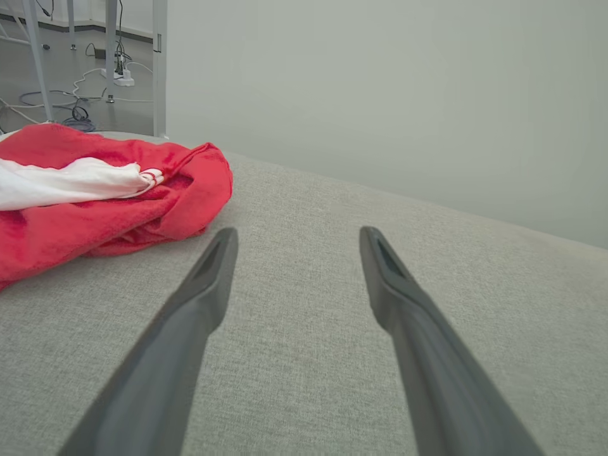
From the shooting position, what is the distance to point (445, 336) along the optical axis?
68mm

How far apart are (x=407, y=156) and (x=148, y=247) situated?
56.9 cm

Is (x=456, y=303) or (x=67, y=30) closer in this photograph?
(x=456, y=303)

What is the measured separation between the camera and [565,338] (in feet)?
0.960

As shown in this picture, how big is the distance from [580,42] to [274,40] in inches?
20.95

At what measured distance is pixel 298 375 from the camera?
205mm

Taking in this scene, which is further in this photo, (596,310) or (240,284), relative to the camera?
(596,310)

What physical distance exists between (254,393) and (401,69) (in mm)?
590

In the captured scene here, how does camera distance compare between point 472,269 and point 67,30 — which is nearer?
point 472,269

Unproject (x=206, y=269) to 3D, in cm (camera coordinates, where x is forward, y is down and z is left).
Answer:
(8.5, 1.2, 2.7)

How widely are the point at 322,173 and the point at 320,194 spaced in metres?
0.321

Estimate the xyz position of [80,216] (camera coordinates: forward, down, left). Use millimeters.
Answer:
(199, -8, 152)

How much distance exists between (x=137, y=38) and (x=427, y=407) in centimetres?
335.6

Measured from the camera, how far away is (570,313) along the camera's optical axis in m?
0.325

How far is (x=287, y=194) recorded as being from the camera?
14.81 inches

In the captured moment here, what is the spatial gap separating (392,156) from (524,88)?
0.854 feet

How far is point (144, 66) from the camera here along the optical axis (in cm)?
194.5

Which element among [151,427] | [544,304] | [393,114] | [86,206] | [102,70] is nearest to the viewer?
[151,427]

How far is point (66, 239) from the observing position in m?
0.192

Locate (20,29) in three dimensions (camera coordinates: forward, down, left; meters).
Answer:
(1.910, -1.398, 1.990)

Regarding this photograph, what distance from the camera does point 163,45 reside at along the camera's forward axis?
0.584m

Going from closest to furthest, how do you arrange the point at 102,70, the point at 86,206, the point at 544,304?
the point at 86,206 < the point at 544,304 < the point at 102,70

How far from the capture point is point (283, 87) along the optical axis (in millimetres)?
608
